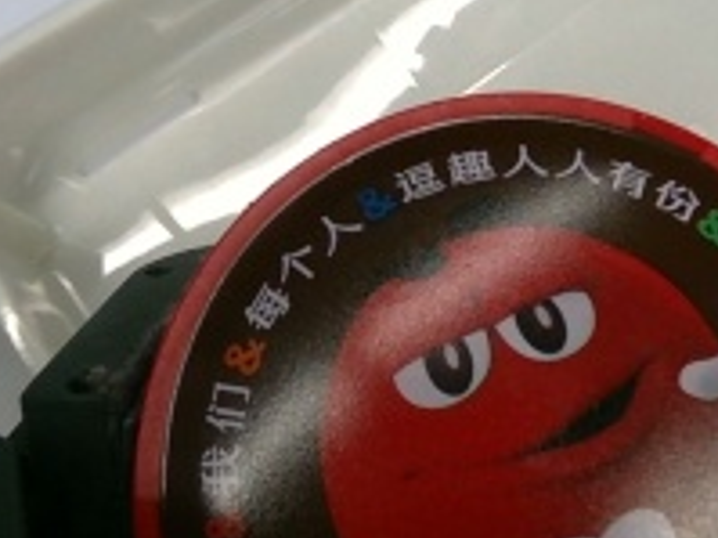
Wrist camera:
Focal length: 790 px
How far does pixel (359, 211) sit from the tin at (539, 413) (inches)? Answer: 0.9 inches
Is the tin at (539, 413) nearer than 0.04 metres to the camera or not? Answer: no
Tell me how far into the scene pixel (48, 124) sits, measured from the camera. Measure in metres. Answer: 0.194 metres
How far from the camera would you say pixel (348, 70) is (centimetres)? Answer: 20.7 centimetres
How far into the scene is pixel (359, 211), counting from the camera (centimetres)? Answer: 7.0 centimetres
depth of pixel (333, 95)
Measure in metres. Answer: 0.206 metres
